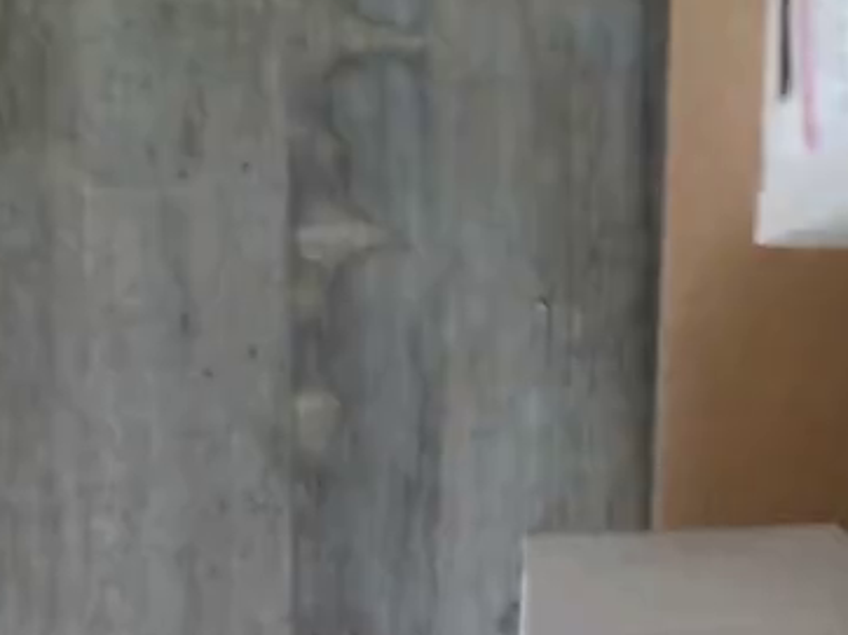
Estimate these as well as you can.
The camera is 38.1 centimeters above the floor.
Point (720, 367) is 7.1 centimeters above the floor.
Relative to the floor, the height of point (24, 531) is 0.0 centimeters.
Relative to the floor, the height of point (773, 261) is 7.1 centimeters.
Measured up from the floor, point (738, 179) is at 7.2 centimeters.
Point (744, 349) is 7.1 centimeters above the floor.
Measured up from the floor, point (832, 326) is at 7.2 centimeters.
